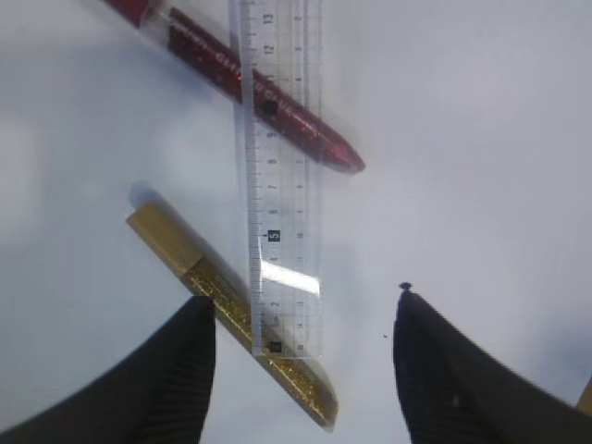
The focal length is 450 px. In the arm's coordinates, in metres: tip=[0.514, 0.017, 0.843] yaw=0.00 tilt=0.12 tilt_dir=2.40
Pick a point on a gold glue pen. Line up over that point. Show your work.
Gold glue pen: at (231, 305)
Going straight down, the gripper lands at: (318, 231)
Offset right in the picture ≈ -0.036 m
Offset up in the picture ≈ -0.031 m
Picture right, in the arm's axes = (cos(yaw), sin(yaw)) = (cos(0.00), sin(0.00)) = (1.000, 0.000)
Picture up, in the arm's axes = (-sin(yaw), cos(yaw)) = (0.000, 1.000)
Move = offset right * picture right + offset up * picture up = -0.036 * (1.000, 0.000) + (-0.031) * (0.000, 1.000) = (-0.036, -0.031) m
Target = tip + move = (0.514, 0.017) + (-0.036, -0.031) = (0.478, -0.014) m
Length of the move = sqrt((-0.036)^2 + (-0.031)^2) = 0.048 m
Lined up to begin with (within 0.02 m)? 0.048 >= 0.02, so no
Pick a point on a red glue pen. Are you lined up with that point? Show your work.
Red glue pen: at (212, 58)
Going straight down, the gripper lands at: (318, 231)
Offset right in the picture ≈ -0.040 m
Offset up in the picture ≈ 0.069 m
Picture right, in the arm's axes = (cos(yaw), sin(yaw)) = (cos(0.00), sin(0.00)) = (1.000, 0.000)
Picture up, in the arm's axes = (-sin(yaw), cos(yaw)) = (0.000, 1.000)
Move = offset right * picture right + offset up * picture up = -0.040 * (1.000, 0.000) + 0.069 * (0.000, 1.000) = (-0.040, 0.069) m
Target = tip + move = (0.514, 0.017) + (-0.040, 0.069) = (0.474, 0.086) m
Length of the move = sqrt((-0.040)^2 + 0.069^2) = 0.080 m
Lined up (within 0.02 m)? 0.080 >= 0.02, so no
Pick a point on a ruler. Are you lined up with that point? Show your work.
Ruler: at (282, 176)
Going straight down, the gripper lands at: (318, 231)
Offset right in the picture ≈ -0.016 m
Offset up in the picture ≈ 0.024 m
Picture right, in the arm's axes = (cos(yaw), sin(yaw)) = (cos(0.00), sin(0.00)) = (1.000, 0.000)
Picture up, in the arm's axes = (-sin(yaw), cos(yaw)) = (0.000, 1.000)
Move = offset right * picture right + offset up * picture up = -0.016 * (1.000, 0.000) + 0.024 * (0.000, 1.000) = (-0.016, 0.024) m
Target = tip + move = (0.514, 0.017) + (-0.016, 0.024) = (0.498, 0.041) m
Length of the move = sqrt((-0.016)^2 + 0.024^2) = 0.029 m
Lined up (within 0.02 m)? 0.029 >= 0.02, so no
